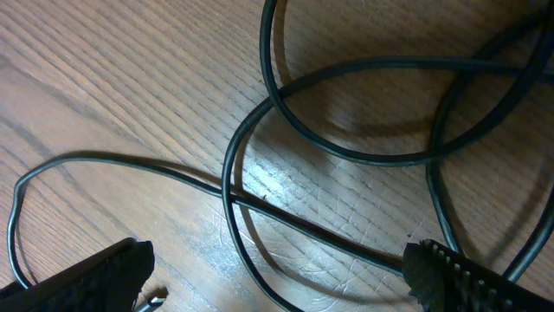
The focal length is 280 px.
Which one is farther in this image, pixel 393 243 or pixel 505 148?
pixel 393 243

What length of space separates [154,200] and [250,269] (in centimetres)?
7.2

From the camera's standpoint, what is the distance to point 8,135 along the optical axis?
0.640 ft

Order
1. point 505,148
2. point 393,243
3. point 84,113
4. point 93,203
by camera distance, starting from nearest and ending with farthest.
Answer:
point 505,148 < point 393,243 < point 84,113 < point 93,203

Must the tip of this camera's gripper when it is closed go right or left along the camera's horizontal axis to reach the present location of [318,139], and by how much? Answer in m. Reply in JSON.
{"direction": "right", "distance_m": 0.018}

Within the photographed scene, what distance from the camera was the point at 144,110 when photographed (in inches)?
6.09

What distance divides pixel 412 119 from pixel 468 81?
24 millimetres

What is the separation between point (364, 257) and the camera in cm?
14.1

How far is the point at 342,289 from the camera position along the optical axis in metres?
0.152

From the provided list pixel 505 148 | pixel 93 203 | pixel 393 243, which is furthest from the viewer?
pixel 93 203

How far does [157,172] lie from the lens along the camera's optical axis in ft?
0.535

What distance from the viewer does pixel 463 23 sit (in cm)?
10.2

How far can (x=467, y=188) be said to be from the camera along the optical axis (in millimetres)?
118

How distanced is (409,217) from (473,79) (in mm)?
64

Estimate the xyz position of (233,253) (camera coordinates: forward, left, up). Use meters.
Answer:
(0.166, 0.027, -0.057)

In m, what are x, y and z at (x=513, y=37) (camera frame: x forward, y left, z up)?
(0.099, -0.083, 0.042)

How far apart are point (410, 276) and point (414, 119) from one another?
0.203 feet

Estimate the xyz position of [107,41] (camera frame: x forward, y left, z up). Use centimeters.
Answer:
(14.8, 9.2, 6.1)

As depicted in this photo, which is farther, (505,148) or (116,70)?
(116,70)

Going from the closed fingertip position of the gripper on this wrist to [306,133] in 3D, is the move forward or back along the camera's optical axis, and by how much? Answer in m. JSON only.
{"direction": "forward", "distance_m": 0.032}

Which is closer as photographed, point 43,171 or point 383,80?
point 383,80

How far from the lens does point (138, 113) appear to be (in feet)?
0.513

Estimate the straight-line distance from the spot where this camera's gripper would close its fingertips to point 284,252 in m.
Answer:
0.064

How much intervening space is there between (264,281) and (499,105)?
14.4cm

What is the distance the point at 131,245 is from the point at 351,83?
101 mm

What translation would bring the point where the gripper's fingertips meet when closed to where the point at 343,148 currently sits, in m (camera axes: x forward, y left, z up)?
(0.030, -0.029, 0.037)

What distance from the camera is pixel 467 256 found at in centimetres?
12.7
